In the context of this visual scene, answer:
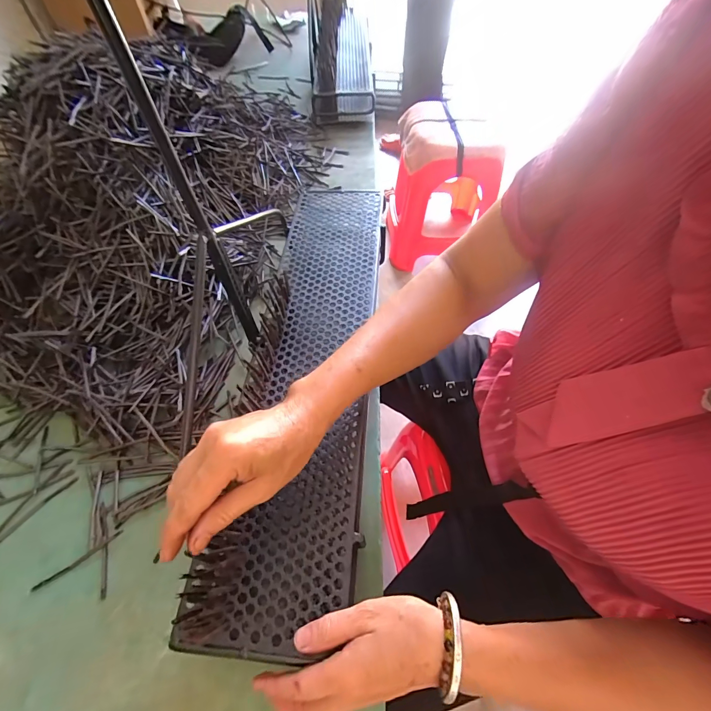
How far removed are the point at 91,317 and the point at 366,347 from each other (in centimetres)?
43.0

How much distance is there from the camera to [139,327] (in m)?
0.50

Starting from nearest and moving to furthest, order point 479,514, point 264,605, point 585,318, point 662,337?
point 662,337 < point 585,318 < point 264,605 < point 479,514

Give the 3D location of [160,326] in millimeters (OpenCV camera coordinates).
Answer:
(-302, -45, 536)

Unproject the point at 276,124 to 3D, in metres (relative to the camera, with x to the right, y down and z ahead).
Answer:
(-0.193, -0.566, 0.849)

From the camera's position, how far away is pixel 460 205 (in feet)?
5.43

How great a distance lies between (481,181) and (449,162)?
159mm

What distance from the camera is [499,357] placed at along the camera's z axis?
1.553ft

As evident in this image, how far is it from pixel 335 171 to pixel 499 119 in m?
0.71

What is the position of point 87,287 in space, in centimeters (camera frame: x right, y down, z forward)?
(-39.7, -10.0, 51.3)

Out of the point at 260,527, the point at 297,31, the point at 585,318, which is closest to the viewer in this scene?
the point at 585,318

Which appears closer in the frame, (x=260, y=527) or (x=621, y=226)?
(x=621, y=226)

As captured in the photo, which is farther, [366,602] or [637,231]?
[366,602]

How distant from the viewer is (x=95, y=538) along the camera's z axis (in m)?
0.38

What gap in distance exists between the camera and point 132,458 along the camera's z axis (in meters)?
0.42

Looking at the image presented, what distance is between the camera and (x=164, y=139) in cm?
23.2

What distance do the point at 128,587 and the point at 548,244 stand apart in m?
0.51

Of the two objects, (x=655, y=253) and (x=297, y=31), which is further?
(x=297, y=31)

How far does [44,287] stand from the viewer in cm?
51.6

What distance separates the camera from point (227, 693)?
1.023 feet

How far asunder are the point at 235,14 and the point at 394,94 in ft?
3.97

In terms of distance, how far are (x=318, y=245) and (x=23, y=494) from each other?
487 mm

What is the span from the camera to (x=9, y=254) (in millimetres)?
535
